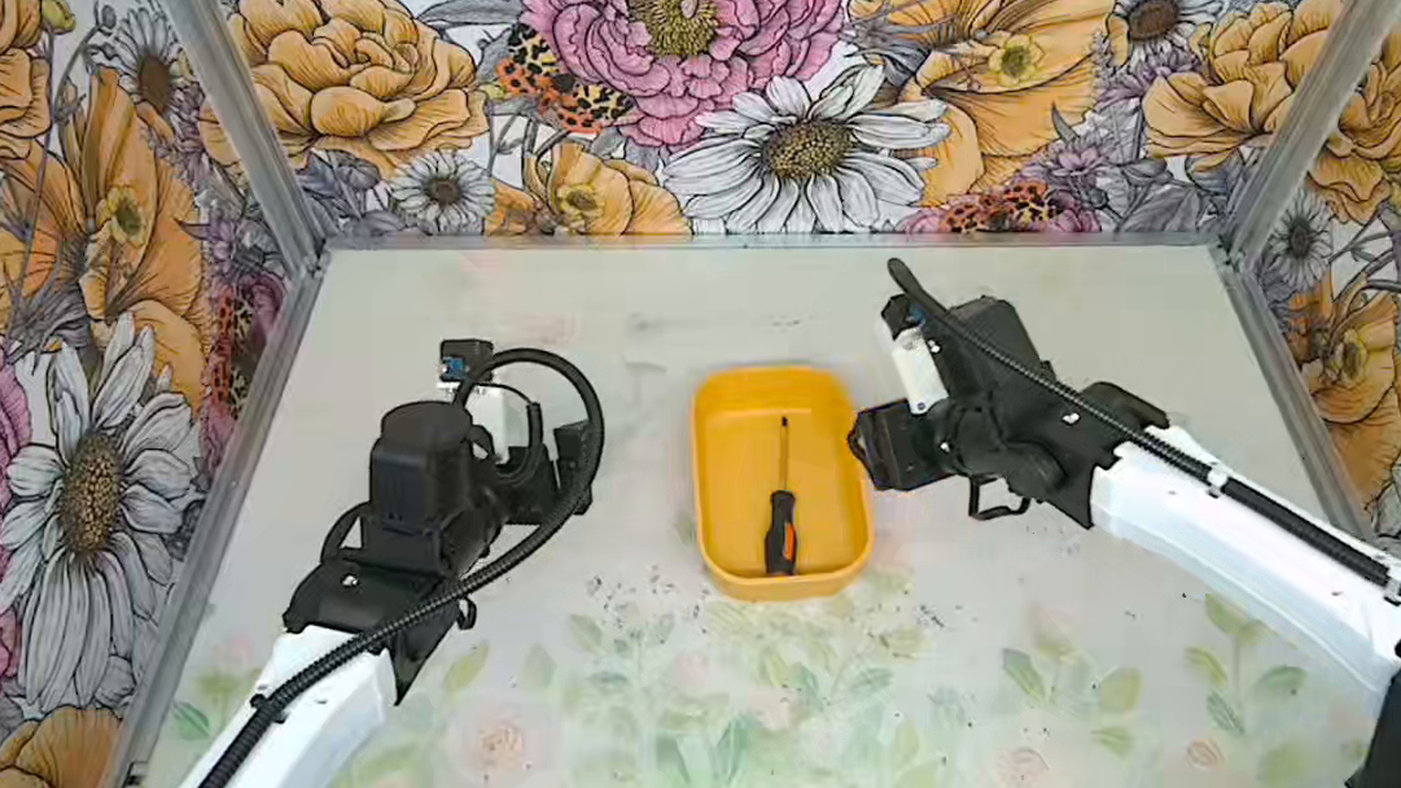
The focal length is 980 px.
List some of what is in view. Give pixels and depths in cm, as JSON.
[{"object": "orange black handled screwdriver", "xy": [783, 542], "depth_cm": 94.0}]
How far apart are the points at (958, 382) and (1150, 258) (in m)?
0.692
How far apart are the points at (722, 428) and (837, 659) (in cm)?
27.5
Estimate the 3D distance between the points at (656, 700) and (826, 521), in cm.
23.8
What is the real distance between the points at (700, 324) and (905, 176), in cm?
31.6
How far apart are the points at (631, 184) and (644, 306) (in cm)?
15.9
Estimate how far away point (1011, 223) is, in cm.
127.9
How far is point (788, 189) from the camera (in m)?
1.221
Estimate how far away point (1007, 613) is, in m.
0.930
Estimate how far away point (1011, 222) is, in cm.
127.6
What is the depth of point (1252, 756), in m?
0.843
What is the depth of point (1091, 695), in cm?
88.1
